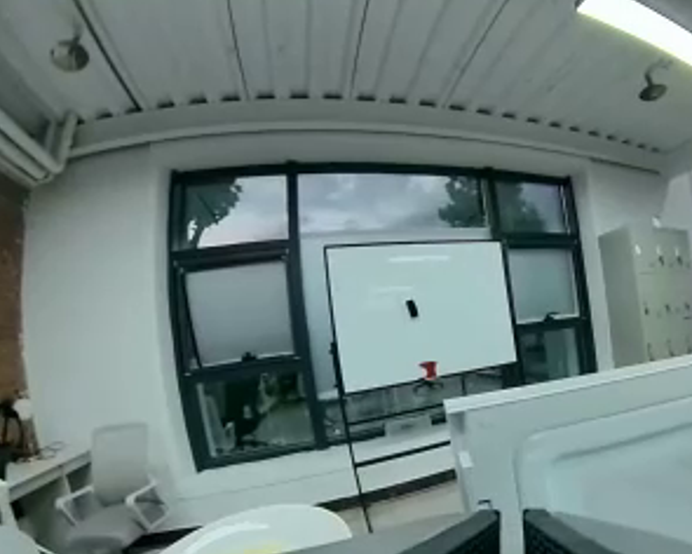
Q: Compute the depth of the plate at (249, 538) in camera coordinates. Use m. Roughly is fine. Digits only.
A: 0.2
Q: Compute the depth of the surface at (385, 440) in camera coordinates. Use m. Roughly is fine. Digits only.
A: 2.5
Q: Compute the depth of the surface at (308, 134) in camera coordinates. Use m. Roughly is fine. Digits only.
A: 2.7
